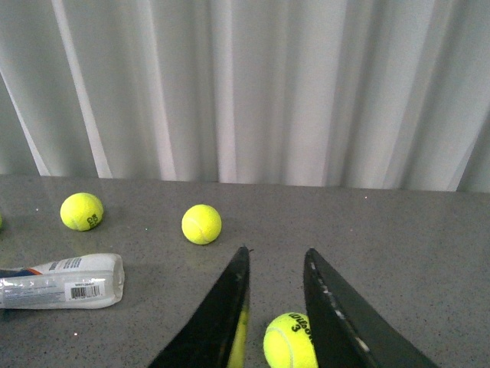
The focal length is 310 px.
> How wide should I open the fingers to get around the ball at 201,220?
About 6.4 centimetres, judging by the image.
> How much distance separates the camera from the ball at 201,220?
Depth: 49.4 centimetres.
